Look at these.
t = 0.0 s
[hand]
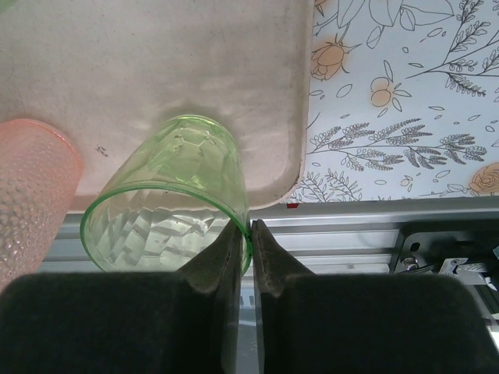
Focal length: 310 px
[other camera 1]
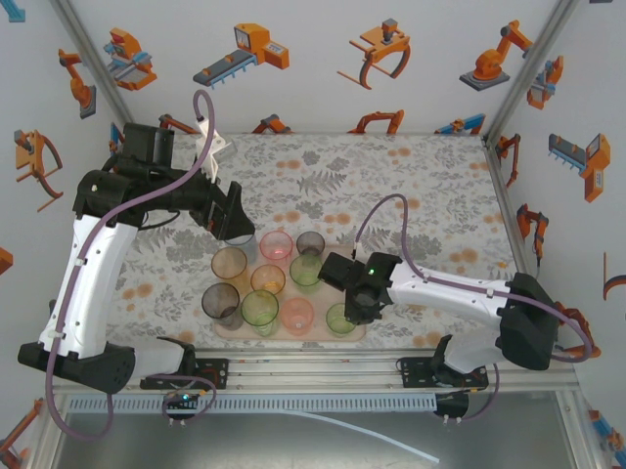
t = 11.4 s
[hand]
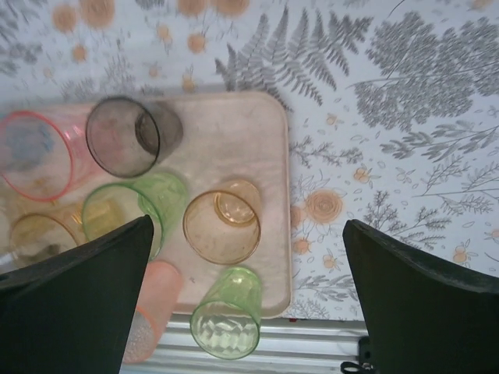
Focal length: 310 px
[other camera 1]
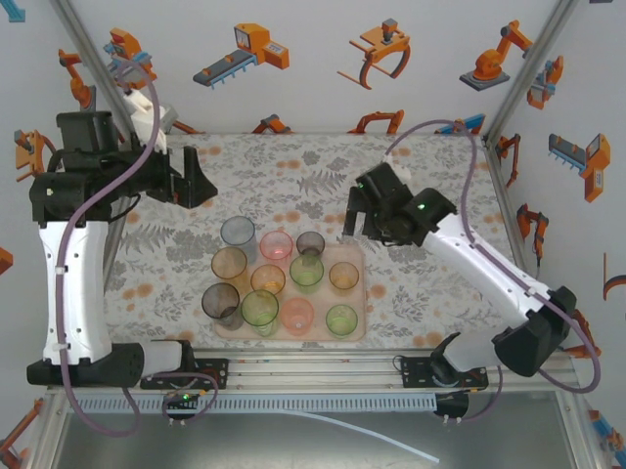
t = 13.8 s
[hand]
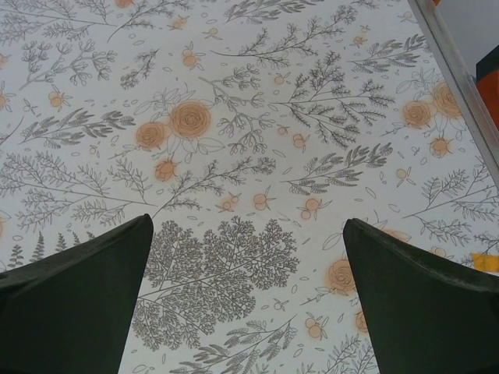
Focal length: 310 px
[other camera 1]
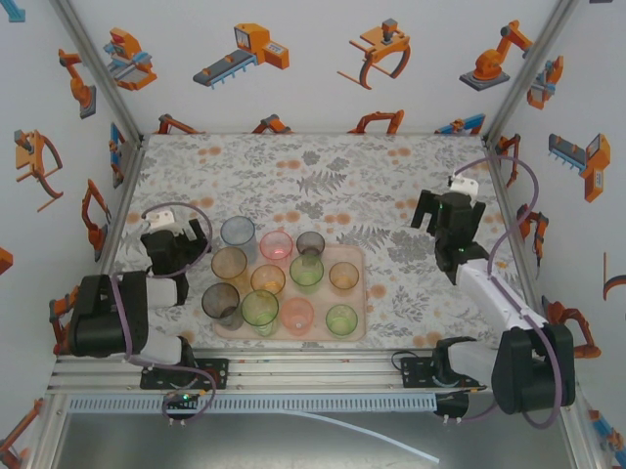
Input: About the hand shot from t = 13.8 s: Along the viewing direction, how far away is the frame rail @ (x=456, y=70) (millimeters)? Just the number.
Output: 318
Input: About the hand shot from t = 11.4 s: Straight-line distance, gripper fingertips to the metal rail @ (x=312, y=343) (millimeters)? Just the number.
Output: 315
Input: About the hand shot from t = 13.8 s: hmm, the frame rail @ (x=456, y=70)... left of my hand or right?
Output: right
